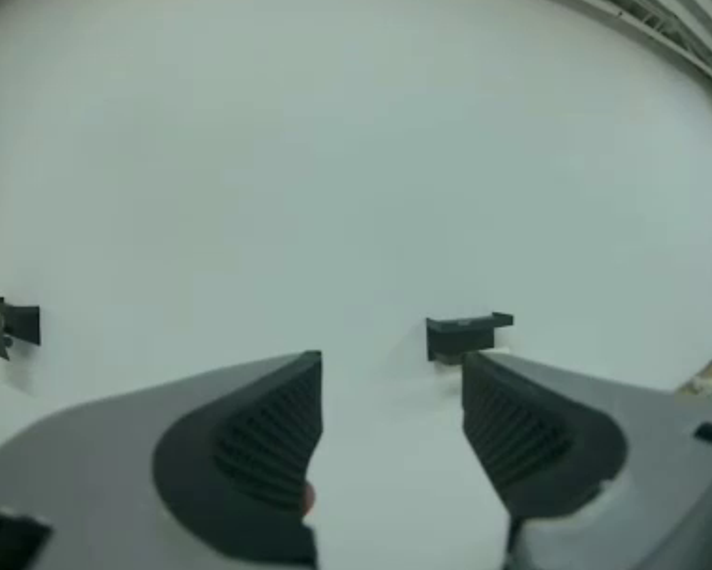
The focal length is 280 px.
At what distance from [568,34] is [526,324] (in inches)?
48.11

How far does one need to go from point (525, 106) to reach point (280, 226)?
79.0 centimetres

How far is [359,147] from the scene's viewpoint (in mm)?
609

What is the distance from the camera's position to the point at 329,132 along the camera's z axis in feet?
1.98

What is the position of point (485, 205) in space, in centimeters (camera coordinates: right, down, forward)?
(32.1, -18.8, 63.4)

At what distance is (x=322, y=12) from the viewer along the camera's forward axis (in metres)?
0.60

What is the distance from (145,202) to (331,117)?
480mm

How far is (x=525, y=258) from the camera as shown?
0.64 metres

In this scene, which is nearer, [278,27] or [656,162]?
[278,27]

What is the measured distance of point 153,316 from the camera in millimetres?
579

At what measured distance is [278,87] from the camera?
1.951 ft

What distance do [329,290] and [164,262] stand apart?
36.6 centimetres

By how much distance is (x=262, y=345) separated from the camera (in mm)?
600

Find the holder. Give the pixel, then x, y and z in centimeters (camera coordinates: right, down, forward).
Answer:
(466, 335), at (22.8, 11.4, 57.7)

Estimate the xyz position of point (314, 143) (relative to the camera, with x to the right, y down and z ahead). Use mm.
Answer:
(-104, -320, 603)

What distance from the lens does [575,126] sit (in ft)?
2.18
